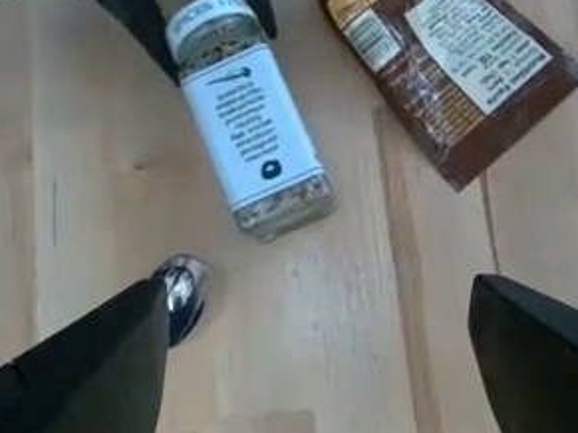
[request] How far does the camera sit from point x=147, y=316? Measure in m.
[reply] about 0.090 m
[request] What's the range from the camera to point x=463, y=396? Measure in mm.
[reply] about 280 mm
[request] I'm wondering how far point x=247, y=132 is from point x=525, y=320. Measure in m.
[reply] about 0.197 m
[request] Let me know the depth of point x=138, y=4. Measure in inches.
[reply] about 11.5 in
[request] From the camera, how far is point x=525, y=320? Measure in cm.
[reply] about 8.9 cm
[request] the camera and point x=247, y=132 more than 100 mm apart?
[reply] yes
